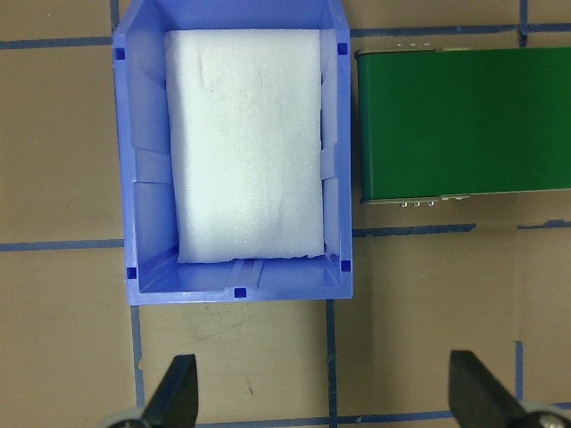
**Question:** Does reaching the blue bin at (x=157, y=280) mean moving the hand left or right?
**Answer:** Left

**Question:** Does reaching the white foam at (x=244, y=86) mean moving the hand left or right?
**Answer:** Left

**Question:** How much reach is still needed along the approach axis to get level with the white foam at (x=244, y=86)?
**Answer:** 322 mm

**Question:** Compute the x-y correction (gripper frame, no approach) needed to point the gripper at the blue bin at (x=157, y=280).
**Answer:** Left by 142 mm / down by 34 mm

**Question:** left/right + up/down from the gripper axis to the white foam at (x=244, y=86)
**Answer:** Left by 63 mm / up by 166 mm

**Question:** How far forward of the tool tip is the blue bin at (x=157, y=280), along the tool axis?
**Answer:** 242 mm

